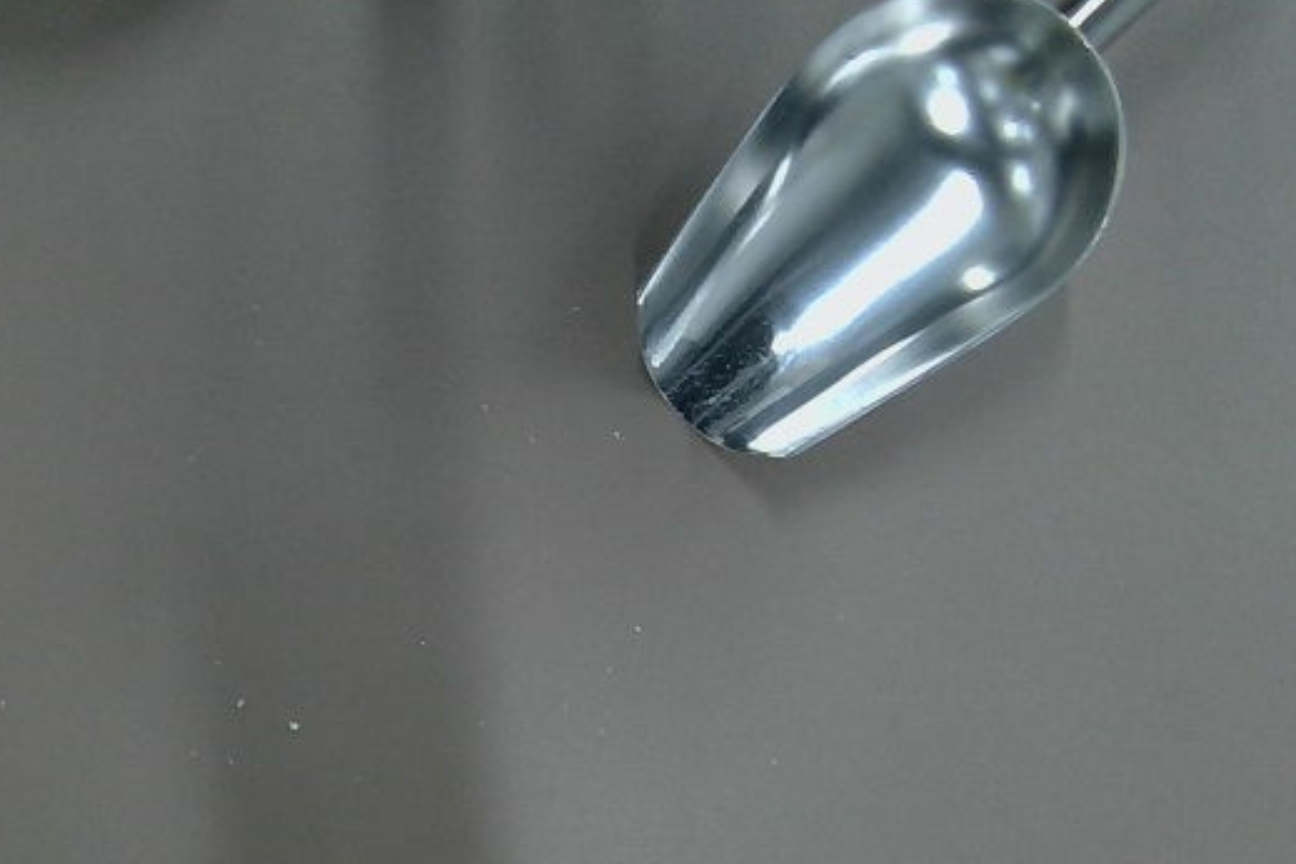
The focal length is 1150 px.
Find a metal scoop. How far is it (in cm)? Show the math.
Pixel: (920, 188)
Endpoints: (798, 75), (1051, 290)
Span in the image = sqrt((1051 - 798)^2 + (290 - 75)^2) = 332 px
Real span ≈ 9.6 cm
Distance from the camera = focal length * real span / span in the image = 1150 * 9.6 / 332 = 33.3 cm
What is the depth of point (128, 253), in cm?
38.2
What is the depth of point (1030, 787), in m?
0.364
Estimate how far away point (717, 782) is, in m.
0.371
